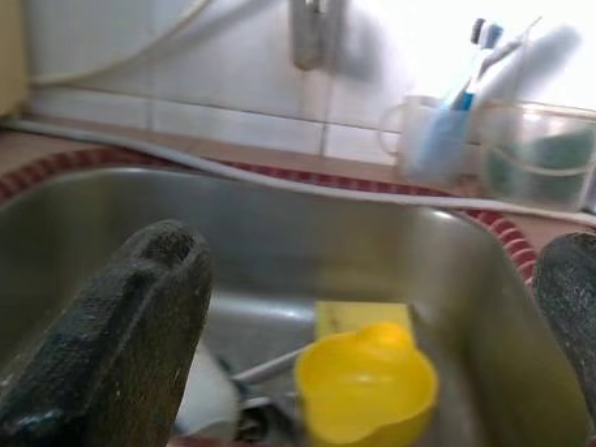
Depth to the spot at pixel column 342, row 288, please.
About 525 millimetres
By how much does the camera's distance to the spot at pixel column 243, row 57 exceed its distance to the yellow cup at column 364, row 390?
About 137 millimetres
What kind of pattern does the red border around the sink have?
It has a repeating row of short segments, like ridges or stripes, following the sink's edge.
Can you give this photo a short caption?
A yellow cup rests in a metal sink below a tiled wall.
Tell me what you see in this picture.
I see a metal sink holding a yellow cup, a yellow block-like item and something white, with toothbrushes in a cup and a clear container on the ledge behind it, and my dark gripper fingers at the sides.
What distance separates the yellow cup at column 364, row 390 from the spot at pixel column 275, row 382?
About 89 millimetres
